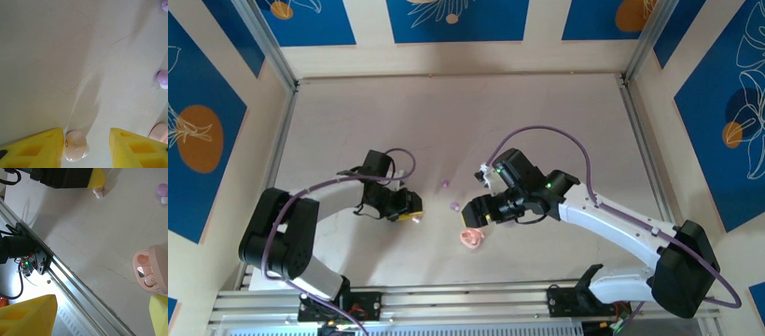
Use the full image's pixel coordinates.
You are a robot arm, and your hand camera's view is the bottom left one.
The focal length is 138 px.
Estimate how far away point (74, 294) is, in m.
0.314
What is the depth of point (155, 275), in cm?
15.1
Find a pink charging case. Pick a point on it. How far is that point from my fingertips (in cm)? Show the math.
Where the fingertips would meet: pixel (103, 301), depth ≈ 9.4 cm
Pink charging case: pixel (153, 269), depth ≈ 15.2 cm
Forward = object depth - fingertip depth = 15.2 - 9.4 = 5.8 cm
Right of the fingertips ≈ 5.6 cm
Down from the fingertips ≈ -1.4 cm
Total distance = sqrt(forward^2 + right^2 + down^2) = sqrt(5.8^2 + 5.6^2 + (-1.4)^2) = 8.2 cm
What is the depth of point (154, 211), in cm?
19.7
